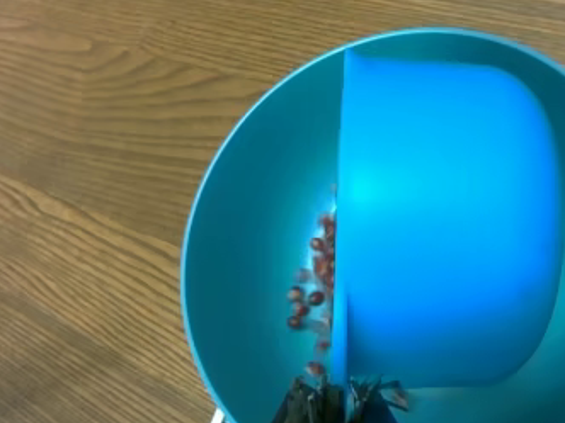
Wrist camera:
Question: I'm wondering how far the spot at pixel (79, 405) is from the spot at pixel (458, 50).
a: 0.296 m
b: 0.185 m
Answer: a

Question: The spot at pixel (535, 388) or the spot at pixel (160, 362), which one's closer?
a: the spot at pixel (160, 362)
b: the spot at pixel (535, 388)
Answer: b

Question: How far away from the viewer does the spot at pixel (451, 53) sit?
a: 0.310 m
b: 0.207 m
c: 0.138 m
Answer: b

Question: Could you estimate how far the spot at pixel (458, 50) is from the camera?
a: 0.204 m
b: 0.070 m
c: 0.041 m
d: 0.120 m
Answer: a

